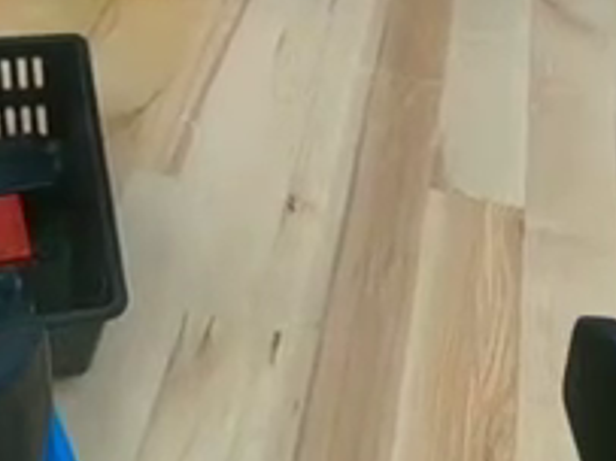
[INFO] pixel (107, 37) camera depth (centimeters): 50.6
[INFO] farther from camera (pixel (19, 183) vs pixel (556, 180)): pixel (556, 180)
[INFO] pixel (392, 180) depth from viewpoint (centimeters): 45.7
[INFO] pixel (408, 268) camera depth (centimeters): 42.1
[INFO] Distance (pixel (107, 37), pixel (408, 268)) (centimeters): 20.6
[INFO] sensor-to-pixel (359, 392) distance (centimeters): 37.4
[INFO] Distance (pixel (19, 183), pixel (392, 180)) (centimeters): 16.8
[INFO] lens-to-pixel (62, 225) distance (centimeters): 40.1
